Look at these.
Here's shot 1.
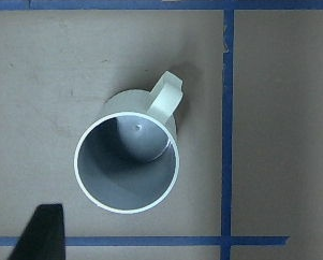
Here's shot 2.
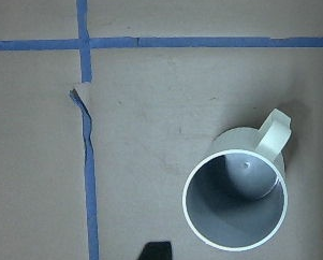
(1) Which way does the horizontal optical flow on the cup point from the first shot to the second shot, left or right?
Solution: right
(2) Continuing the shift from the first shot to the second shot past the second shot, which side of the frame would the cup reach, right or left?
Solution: right
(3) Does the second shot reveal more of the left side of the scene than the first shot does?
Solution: yes
